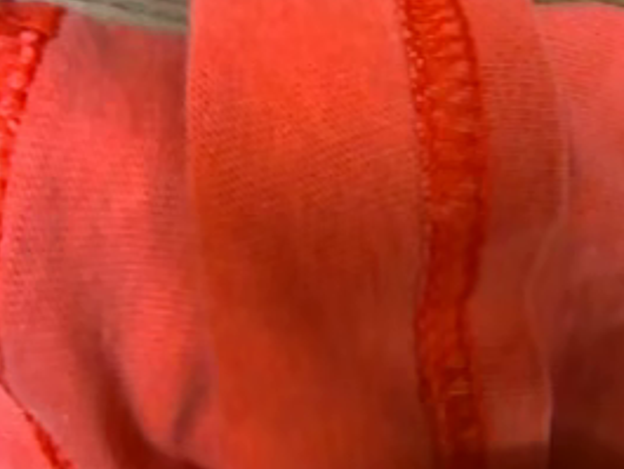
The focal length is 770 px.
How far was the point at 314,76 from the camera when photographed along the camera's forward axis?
78 millimetres

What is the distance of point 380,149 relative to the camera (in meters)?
0.08

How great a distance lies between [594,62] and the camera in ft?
0.35

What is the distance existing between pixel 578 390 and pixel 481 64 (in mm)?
61

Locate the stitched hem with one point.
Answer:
[446,312]

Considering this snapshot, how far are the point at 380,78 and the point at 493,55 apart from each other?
1.2 cm

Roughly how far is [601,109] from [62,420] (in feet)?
0.27

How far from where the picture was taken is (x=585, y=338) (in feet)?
0.37

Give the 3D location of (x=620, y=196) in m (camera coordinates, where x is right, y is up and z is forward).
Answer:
(0.045, 0.006, 0.107)

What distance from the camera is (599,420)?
115 mm

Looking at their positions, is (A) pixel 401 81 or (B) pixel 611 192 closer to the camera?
(A) pixel 401 81

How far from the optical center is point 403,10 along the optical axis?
7.9 centimetres

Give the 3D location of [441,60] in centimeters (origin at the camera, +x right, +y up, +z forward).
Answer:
(1.3, 1.8, 7.7)

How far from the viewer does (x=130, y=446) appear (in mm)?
90

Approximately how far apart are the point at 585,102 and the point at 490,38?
0.04m

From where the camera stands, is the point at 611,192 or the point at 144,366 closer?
the point at 144,366

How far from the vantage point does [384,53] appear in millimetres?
78
